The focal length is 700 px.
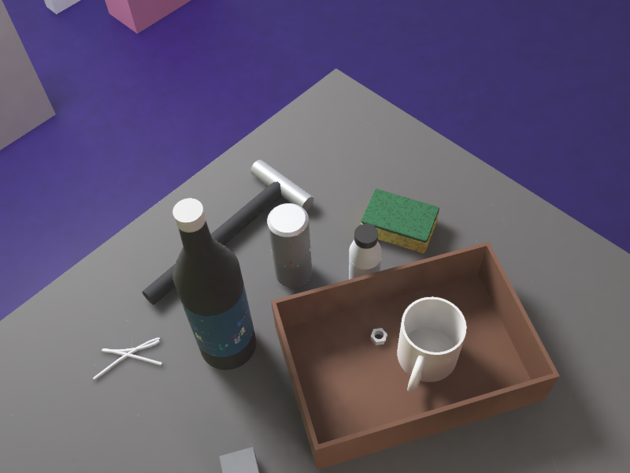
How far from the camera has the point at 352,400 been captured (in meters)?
0.895

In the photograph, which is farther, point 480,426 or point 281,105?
point 281,105

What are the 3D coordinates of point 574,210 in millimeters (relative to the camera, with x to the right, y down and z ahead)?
(748, -74, 2032)

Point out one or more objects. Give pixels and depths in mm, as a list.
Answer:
- mug (432, 335): 939 mm
- can (290, 244): 901 mm
- sponge (402, 220): 1013 mm
- bottle (365, 251): 896 mm

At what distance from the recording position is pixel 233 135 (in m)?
2.238

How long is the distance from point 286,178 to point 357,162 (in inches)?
4.86

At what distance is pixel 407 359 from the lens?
0.884 meters

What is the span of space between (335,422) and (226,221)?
1.098 ft

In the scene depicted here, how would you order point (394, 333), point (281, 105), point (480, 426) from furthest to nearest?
1. point (281, 105)
2. point (394, 333)
3. point (480, 426)

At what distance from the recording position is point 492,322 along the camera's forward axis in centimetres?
95.1

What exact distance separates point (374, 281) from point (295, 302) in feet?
0.352

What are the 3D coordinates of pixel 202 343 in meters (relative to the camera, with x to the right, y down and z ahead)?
(-0.139, 0.132, 0.875)

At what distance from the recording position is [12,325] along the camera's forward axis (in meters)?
0.975

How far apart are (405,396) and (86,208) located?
1464mm

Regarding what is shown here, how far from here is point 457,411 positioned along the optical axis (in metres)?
0.826

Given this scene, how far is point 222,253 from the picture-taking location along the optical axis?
767 millimetres

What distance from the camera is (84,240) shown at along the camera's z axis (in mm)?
2026

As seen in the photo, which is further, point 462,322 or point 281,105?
point 281,105
